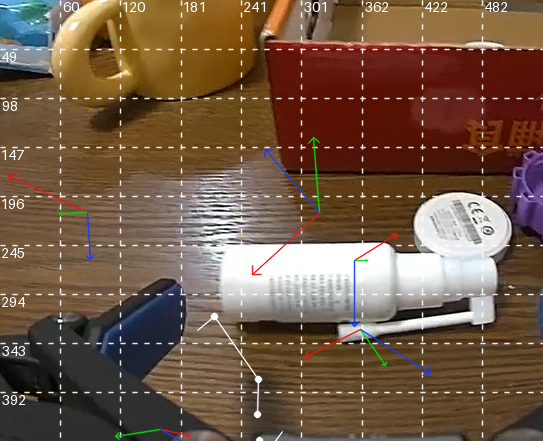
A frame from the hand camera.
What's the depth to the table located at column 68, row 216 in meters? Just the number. 0.265
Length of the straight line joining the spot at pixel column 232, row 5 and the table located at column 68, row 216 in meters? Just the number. 0.155
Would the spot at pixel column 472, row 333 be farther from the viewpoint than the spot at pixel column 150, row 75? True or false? False.
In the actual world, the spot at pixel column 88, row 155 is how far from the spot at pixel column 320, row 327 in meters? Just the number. 0.175
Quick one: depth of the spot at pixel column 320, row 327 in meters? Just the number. 0.201
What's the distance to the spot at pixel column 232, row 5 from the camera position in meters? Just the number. 0.313
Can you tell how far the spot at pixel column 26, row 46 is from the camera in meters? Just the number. 0.366
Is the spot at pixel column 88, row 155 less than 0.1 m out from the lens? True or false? False.
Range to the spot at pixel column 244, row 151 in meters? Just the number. 0.288
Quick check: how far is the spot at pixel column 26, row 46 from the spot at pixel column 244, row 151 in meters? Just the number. 0.206
